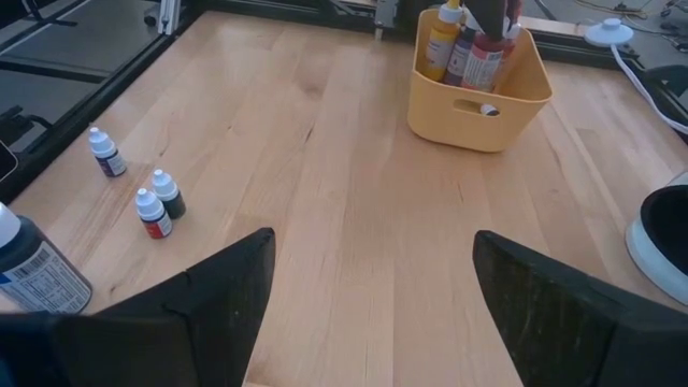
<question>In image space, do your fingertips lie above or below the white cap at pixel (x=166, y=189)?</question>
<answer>In the image, the fingertips are below the white cap at pixel (x=166, y=189).</answer>
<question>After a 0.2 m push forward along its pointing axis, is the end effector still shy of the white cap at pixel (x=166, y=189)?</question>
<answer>No.</answer>
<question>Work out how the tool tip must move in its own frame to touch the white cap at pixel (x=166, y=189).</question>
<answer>The fingertips will meet the white cap at pixel (x=166, y=189) after a gripper-frame move of 14.8 cm left, 3.6 cm down and 15.7 cm forward.</answer>
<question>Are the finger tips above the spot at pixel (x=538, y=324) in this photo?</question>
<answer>Yes.</answer>
